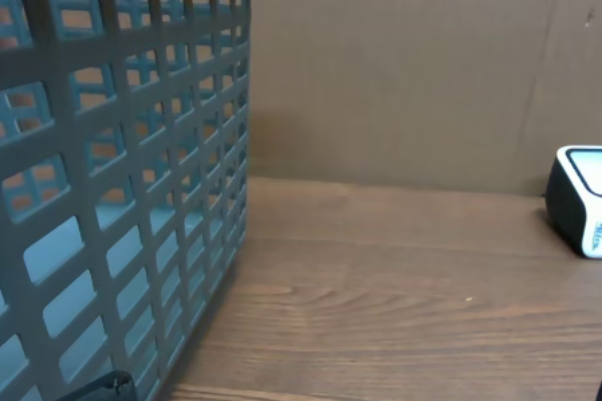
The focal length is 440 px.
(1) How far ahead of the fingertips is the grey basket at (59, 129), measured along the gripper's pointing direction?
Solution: 62 mm
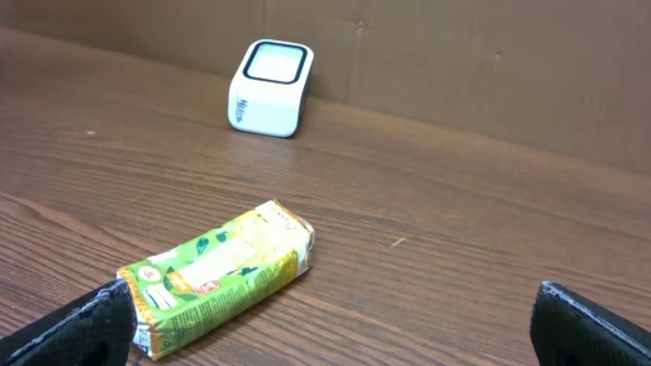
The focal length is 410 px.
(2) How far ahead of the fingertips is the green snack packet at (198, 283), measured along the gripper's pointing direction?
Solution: 135 mm
